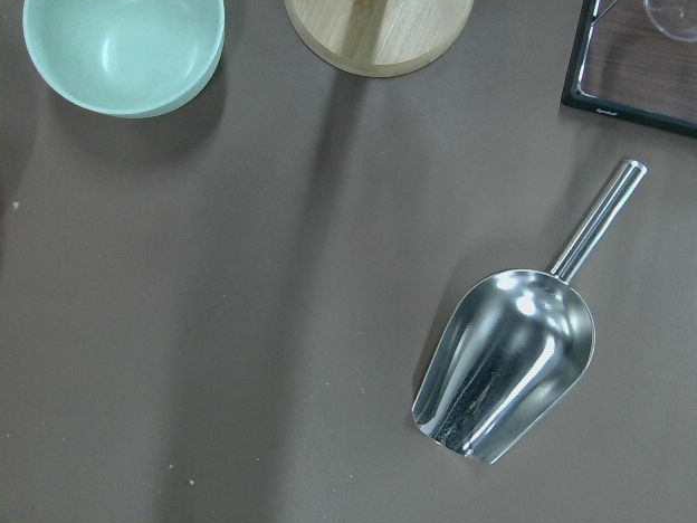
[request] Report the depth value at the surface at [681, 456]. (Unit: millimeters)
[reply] ~391 millimeters.
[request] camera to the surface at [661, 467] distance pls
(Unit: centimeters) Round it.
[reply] ~39 centimeters.
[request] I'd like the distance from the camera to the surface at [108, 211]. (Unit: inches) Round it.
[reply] ~16 inches.
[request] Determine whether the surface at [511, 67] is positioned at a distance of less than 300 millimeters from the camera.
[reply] No.
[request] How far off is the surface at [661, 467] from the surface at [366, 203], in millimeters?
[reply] ~300 millimeters.
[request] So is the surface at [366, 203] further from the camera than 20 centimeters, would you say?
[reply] Yes.
